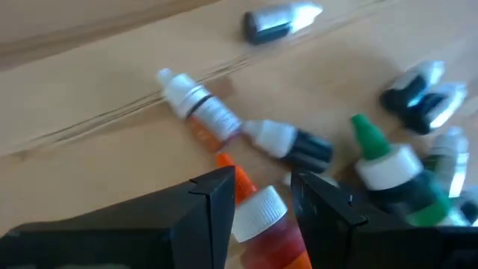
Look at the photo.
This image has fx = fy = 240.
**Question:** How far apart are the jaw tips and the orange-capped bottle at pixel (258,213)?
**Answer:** Roughly 1.6 cm

